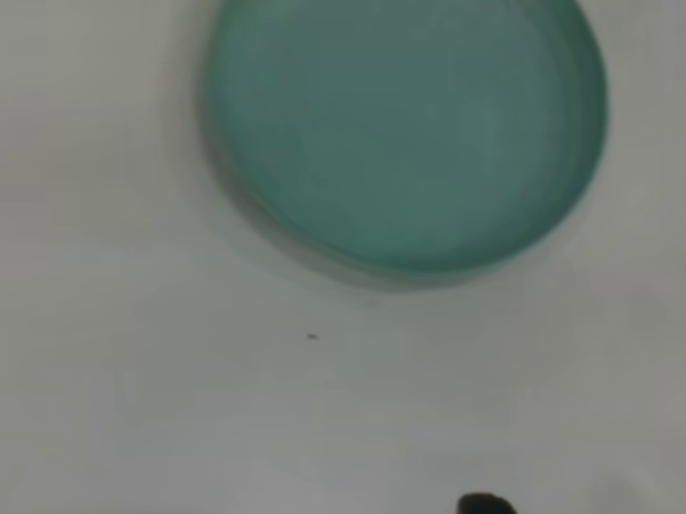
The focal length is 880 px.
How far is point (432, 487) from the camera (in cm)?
41.3
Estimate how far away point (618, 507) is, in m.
0.430
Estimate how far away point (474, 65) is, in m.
0.447
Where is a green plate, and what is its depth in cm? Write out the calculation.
Position in the image: (422, 136)
Edges: (218, 137), (604, 137)
Apparent size = 604 − 218 = 386 px
True size ≈ 18.8 cm
Distance from the camera = focal length × true size ÷ apparent size = 880 × 18.8 ÷ 386 = 42.9 cm
